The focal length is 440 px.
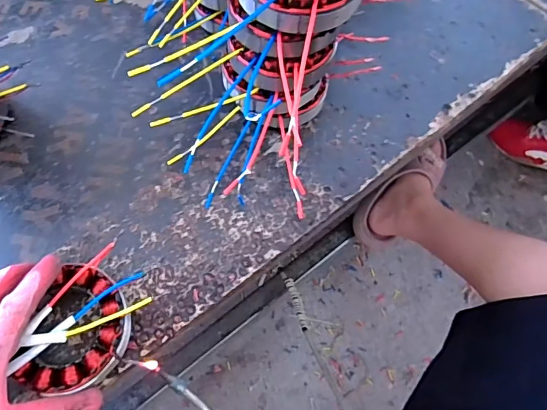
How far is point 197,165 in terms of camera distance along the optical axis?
0.398 m

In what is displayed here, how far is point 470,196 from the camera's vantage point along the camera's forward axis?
3.341 ft

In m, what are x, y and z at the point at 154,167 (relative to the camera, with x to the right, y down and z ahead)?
(-0.110, -0.035, 0.393)

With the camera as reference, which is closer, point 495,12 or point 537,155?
point 495,12

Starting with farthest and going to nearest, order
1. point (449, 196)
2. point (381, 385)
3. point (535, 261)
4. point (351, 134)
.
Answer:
1. point (449, 196)
2. point (381, 385)
3. point (535, 261)
4. point (351, 134)

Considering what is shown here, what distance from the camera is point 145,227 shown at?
0.371 meters

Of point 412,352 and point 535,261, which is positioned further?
point 412,352

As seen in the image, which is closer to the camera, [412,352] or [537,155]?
[412,352]

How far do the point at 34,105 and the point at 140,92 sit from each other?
10.4cm

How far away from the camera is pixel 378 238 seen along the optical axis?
2.566 ft

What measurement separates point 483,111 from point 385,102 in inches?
22.79

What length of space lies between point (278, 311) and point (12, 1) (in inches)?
27.29

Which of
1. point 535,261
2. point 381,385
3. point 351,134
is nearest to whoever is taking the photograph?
point 351,134

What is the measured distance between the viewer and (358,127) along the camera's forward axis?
42.7 cm

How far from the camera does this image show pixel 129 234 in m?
0.367

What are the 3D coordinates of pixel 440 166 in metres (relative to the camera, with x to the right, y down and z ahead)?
(0.282, -0.072, 0.801)

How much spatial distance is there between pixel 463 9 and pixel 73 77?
0.425 m

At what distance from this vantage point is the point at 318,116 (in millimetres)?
432

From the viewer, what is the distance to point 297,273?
30.68 inches

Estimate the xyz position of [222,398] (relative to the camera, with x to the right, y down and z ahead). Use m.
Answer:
(-0.097, 0.342, 0.830)

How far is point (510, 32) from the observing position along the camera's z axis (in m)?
0.485

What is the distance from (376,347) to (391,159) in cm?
57.6

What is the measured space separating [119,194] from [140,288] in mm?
86
